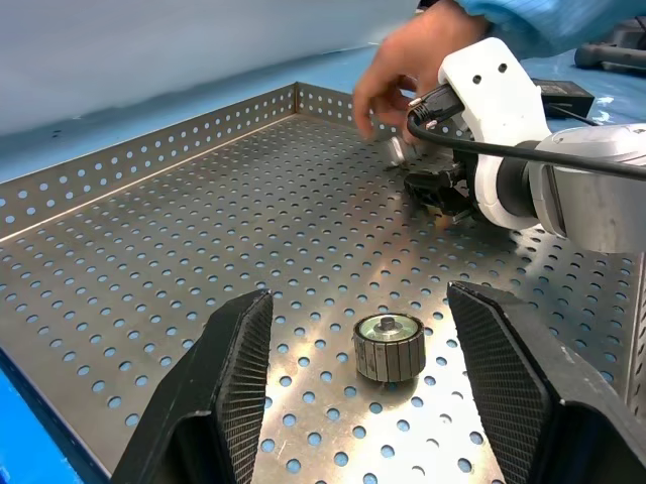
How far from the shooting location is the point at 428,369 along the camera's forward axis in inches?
8.34

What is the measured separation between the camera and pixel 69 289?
0.860ft

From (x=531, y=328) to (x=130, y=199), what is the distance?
0.363 m

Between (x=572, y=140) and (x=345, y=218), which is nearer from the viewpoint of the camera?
(x=572, y=140)

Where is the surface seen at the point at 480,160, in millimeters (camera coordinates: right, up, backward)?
(102, 57, -259)

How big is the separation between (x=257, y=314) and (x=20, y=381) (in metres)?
0.202

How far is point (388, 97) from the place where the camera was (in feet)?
1.202

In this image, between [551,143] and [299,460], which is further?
[551,143]

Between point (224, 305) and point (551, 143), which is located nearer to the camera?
point (224, 305)

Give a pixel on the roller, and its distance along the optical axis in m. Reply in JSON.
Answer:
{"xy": [390, 347], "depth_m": 0.193}

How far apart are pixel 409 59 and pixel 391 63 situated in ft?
0.052

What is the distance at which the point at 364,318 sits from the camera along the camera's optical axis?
0.722 feet

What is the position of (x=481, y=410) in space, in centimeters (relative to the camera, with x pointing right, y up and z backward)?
(3.5, -3.7, -8.8)

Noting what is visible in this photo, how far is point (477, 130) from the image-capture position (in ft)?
0.834

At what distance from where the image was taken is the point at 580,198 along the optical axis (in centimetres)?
20.7

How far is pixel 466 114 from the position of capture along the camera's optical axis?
10.07 inches

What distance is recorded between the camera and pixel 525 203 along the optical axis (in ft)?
0.833

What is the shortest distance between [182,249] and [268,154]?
0.178m
